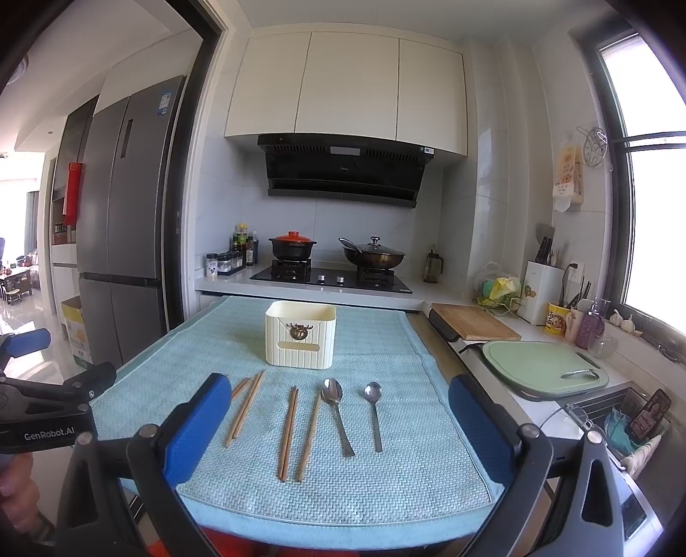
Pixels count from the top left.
distance between the red lid @ column 292, row 237 and the point at column 236, row 500 (cm)	121
distance camera to the larger spoon @ column 337, row 411 (cm)	46
the red lid @ column 292, row 237 distance from viewpoint (cm)	131
the point at column 524, row 130 z-depth (cm)	80
farther target (the lidded wok @ column 372, row 254, the smaller spoon @ column 374, row 411)	lidded wok
the point at column 236, row 500 depth (cm)	25
the point at column 205, row 216 distance from viewpoint (cm)	110
depth of the point at column 424, row 489 (cm)	29
